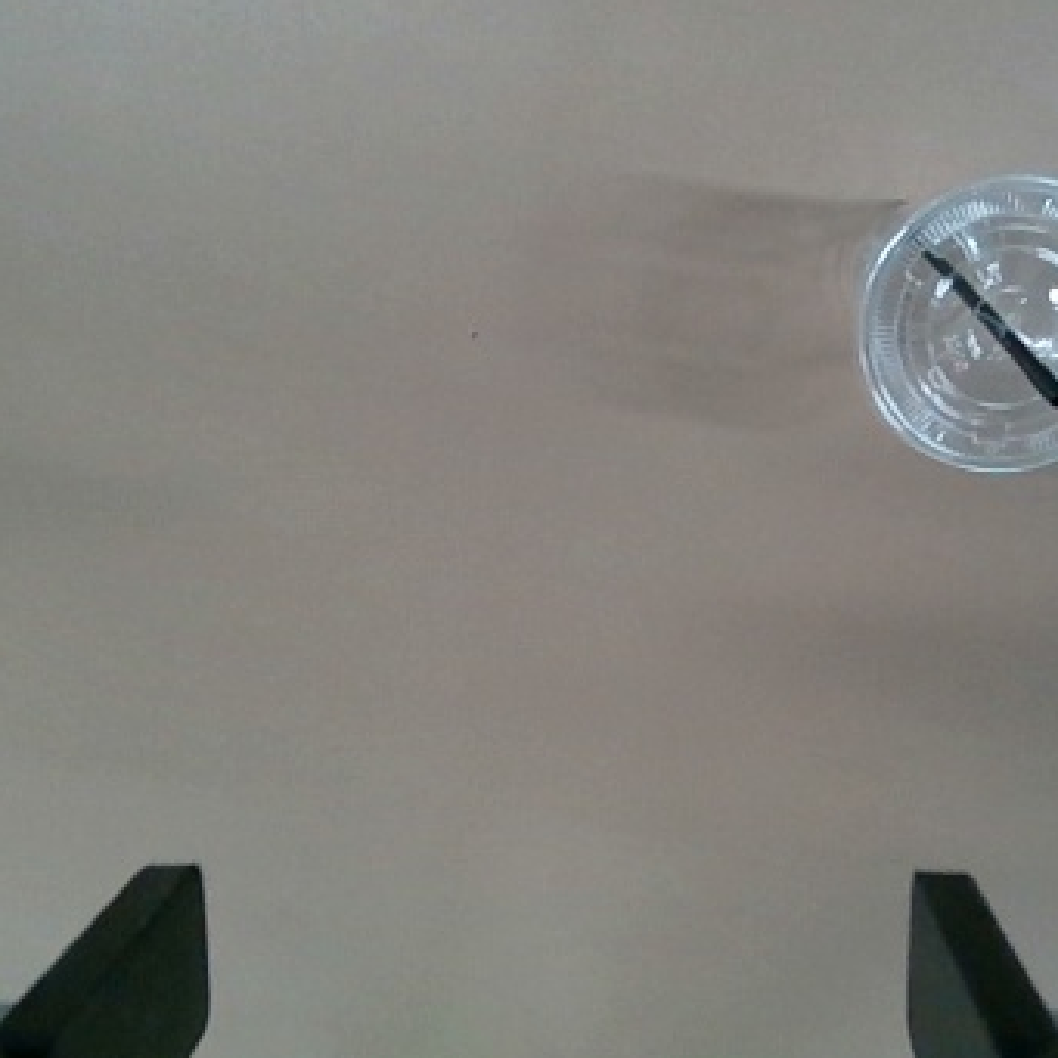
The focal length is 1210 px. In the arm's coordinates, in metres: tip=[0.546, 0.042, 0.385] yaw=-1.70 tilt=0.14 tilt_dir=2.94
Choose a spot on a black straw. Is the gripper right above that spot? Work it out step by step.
Black straw: at (1047, 380)
Going straight down, the gripper lands at: (625, 378)
Gap right in the image ~ 0.131 m
Gap up in the image ~ 0.031 m
Image right, in the arm's axes = (cos(yaw), sin(yaw)) = (cos(-1.70), sin(-1.70)) = (-0.129, -0.992)
Image up, in the arm's axes = (-sin(yaw), cos(yaw)) = (0.992, -0.129)
Move = gap right * image right + gap up * image up = 0.131 * (-0.129, -0.992) + 0.031 * (0.992, -0.129) = (0.014, -0.134) m
New position = tip + move = (0.546, 0.042) + (0.014, -0.134) = (0.560, -0.092) m
Length of the move = sqrt(0.014**2 + (-0.134)**2) = 0.135 m
Lined up (within 0.02 m)? 0.135 >= 0.02, so no
